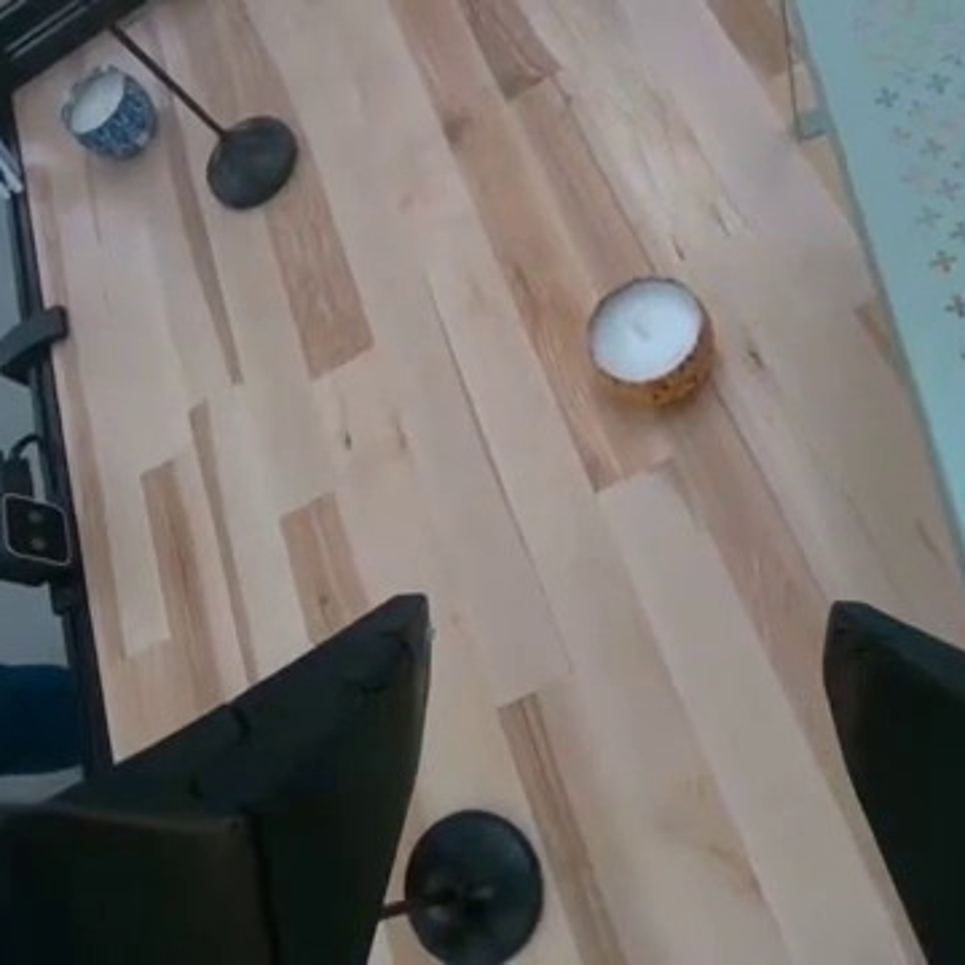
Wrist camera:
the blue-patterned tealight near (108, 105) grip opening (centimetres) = 6.7
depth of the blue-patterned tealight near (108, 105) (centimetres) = 61.2
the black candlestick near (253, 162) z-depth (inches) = 23.1
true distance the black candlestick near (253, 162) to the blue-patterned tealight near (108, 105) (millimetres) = 126
